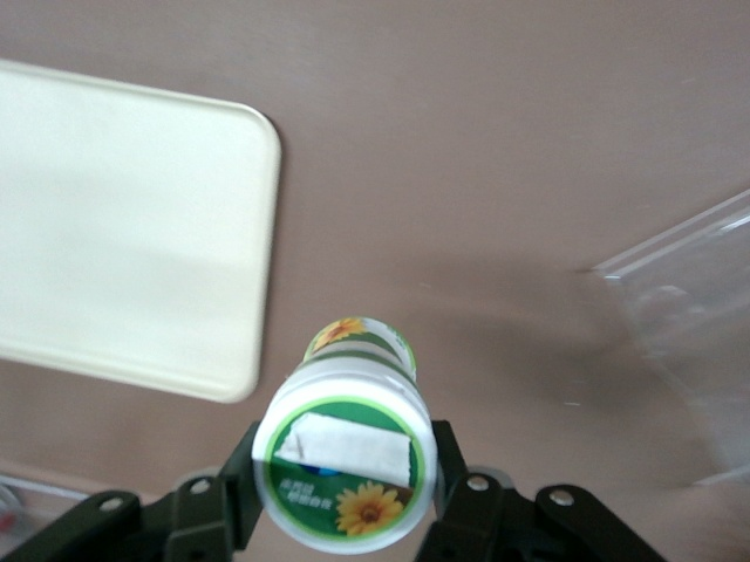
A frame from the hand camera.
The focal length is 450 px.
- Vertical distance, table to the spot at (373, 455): 0.275 m
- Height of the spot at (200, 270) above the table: 0.000 m
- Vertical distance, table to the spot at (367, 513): 0.277 m
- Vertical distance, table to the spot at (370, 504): 0.277 m
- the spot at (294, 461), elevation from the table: 0.276 m
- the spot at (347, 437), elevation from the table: 0.274 m
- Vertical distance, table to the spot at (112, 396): 0.000 m
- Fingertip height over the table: 0.246 m
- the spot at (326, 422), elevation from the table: 0.273 m
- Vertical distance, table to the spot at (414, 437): 0.272 m
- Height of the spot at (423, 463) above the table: 0.274 m
